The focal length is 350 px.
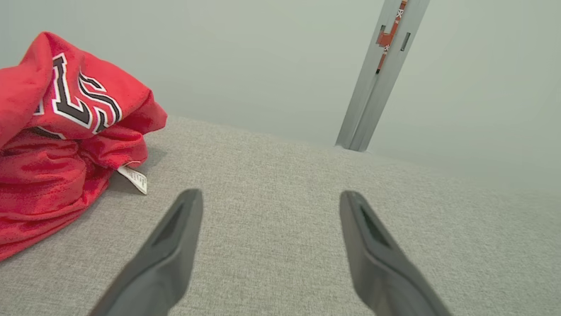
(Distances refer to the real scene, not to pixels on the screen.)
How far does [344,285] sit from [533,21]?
688mm

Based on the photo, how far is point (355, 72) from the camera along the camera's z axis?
712mm

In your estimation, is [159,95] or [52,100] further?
[159,95]

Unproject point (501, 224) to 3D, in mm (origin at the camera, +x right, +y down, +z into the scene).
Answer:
(236, 71, 375)

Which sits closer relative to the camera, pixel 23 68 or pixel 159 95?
pixel 23 68

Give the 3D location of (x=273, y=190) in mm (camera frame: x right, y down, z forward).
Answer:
(-7, 31, 329)

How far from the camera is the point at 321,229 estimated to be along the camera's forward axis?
0.293 meters

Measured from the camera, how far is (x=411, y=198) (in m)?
0.378

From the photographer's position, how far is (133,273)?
0.070m

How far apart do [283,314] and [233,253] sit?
2.28 inches

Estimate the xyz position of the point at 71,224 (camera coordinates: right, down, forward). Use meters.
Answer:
(-0.150, 0.048, 0.237)

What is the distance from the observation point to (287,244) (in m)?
0.268

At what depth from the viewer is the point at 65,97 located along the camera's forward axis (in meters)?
0.219

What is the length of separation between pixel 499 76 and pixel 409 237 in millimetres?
565

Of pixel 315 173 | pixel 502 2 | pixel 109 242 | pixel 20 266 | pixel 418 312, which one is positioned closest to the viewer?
pixel 418 312

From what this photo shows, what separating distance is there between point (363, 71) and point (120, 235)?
1.948 feet

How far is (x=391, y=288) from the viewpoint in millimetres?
73

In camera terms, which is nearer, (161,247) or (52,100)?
(161,247)

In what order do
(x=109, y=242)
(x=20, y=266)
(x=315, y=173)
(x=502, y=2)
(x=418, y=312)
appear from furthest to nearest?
(x=502, y=2), (x=315, y=173), (x=109, y=242), (x=20, y=266), (x=418, y=312)

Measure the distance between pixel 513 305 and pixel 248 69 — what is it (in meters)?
0.580

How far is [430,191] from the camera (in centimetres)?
40.8

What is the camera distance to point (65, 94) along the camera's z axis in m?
0.220

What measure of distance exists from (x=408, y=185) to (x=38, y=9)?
0.724 m
